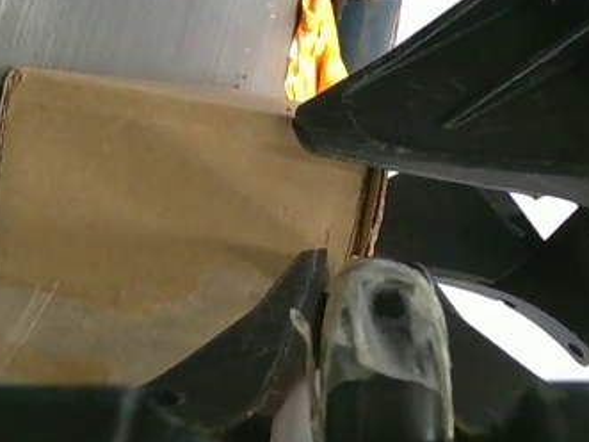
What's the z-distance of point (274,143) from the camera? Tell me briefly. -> It's roughly 19.1 centimetres from the lens.
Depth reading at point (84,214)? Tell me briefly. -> I'd estimate 20.2 centimetres.
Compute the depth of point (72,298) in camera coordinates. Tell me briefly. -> It's roughly 20.7 centimetres from the lens.
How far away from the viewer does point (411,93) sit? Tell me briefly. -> I'd estimate 17.3 centimetres.
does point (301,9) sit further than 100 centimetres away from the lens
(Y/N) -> N
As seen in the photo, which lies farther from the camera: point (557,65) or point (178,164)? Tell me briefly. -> Farther: point (178,164)
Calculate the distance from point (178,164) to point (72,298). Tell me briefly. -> Just about 4.9 centimetres.
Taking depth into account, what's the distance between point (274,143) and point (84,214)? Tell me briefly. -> approx 5.8 centimetres
